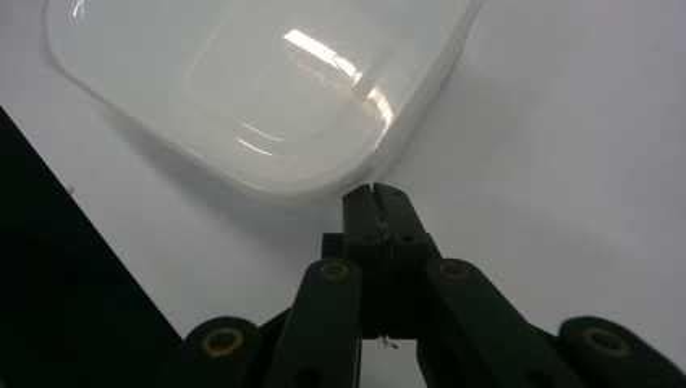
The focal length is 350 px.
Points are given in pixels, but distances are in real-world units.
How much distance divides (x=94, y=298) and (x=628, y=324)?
225 millimetres

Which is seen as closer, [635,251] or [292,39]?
[635,251]

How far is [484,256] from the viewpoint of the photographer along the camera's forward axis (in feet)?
0.466

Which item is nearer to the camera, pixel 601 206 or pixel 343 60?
pixel 601 206

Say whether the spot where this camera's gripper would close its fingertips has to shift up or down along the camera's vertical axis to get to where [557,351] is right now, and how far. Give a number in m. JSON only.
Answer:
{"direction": "down", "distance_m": 0.020}

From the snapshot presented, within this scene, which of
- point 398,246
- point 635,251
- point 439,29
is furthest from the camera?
point 439,29

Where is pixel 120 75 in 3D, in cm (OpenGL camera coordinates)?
(-11.7, 6.3, -18.4)

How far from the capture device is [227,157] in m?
0.164

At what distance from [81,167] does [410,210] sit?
173 millimetres

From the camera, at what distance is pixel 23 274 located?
0.561ft

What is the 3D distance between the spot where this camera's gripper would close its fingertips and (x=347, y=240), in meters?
0.031

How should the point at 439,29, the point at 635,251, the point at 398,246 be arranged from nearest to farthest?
the point at 398,246
the point at 635,251
the point at 439,29

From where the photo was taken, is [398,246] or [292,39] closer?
[398,246]

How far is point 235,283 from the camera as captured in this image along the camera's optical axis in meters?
0.156

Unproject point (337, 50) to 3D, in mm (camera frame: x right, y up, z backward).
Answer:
(-2, 69, -170)

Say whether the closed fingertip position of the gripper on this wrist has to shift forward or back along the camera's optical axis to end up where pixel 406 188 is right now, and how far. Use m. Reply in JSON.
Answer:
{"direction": "forward", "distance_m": 0.040}

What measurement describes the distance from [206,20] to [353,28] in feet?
0.257

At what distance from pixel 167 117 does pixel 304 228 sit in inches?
3.54

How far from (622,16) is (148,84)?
223 millimetres

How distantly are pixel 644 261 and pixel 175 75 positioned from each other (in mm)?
222

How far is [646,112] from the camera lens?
14.2 centimetres

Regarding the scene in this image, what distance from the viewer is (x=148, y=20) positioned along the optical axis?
18.9 centimetres

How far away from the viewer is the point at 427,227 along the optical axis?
148 millimetres

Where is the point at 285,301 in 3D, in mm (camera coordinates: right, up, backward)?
(-24, -47, -151)

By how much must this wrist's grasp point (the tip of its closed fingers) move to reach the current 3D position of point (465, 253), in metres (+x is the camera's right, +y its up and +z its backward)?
(0.041, -0.018, -0.031)

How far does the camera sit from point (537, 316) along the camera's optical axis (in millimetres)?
135

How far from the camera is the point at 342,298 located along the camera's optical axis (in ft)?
0.210
